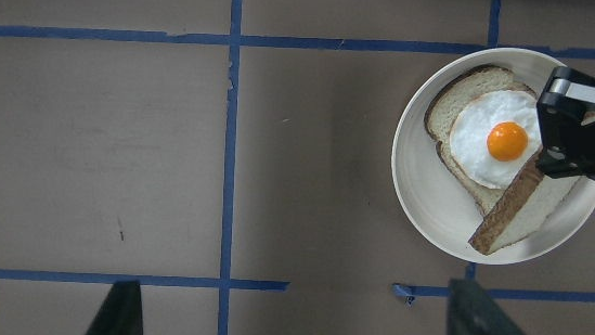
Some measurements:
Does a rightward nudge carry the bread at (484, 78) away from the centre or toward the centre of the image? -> away from the centre
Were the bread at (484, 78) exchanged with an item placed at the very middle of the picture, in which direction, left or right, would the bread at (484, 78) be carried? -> left
